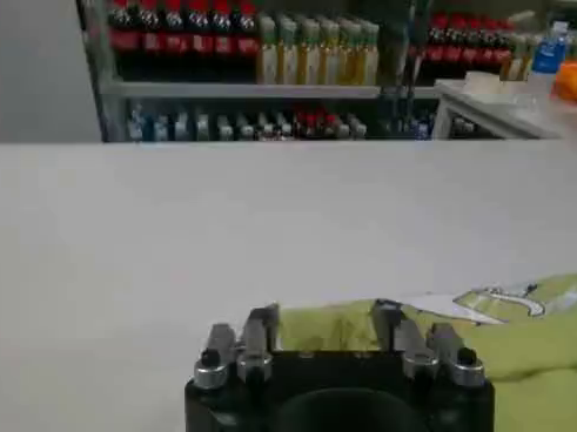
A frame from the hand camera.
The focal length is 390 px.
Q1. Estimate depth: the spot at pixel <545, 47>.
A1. The spot at pixel <545, 47> sits about 93.5 cm away.

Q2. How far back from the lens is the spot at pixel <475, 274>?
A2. The camera is 37.3 cm from the spot at pixel <475, 274>.

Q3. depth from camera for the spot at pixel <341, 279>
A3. I'd estimate 35.6 cm.

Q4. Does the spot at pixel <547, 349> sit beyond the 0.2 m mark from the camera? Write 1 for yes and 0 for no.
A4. 1

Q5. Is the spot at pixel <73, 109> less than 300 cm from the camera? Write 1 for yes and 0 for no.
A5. 1

